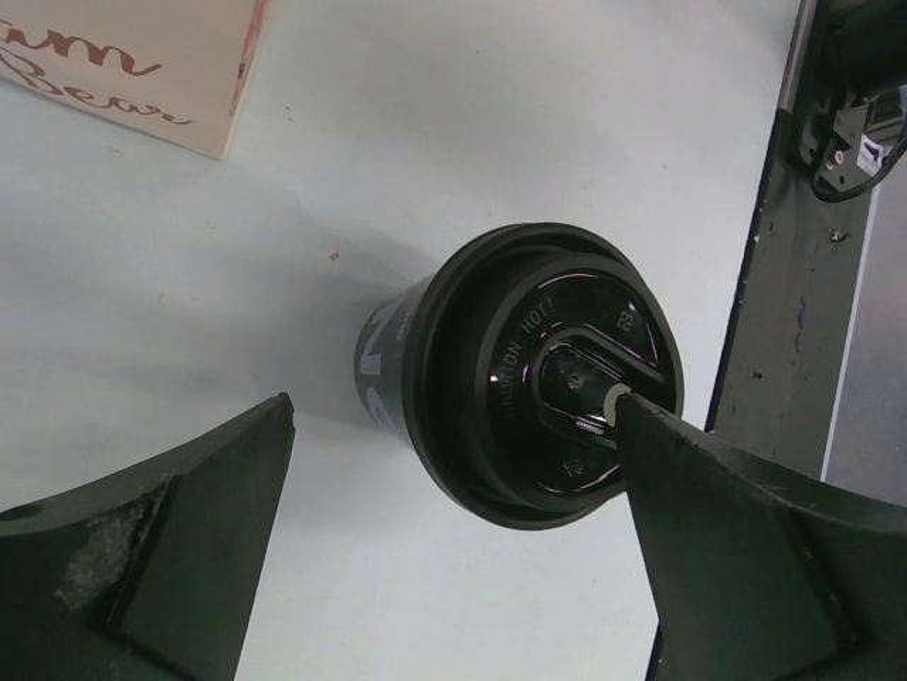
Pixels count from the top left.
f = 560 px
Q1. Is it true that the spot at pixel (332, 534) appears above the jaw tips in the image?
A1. no

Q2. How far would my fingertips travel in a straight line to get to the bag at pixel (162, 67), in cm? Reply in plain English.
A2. roughly 12.0 cm

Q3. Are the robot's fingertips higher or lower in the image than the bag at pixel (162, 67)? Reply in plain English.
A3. The robot's fingertips are lower in the image.

